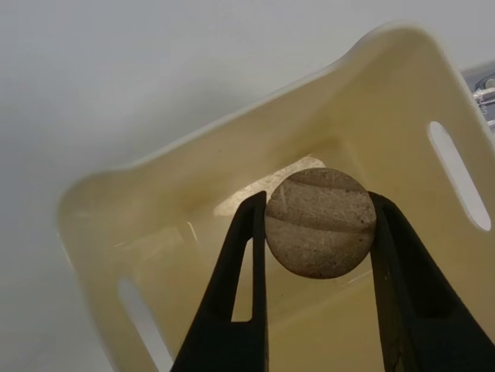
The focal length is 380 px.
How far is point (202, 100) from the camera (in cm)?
22.9
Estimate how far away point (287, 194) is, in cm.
11.4
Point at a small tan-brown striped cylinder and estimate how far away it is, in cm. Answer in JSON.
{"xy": [321, 222], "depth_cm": 11.1}
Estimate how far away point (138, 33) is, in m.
0.229
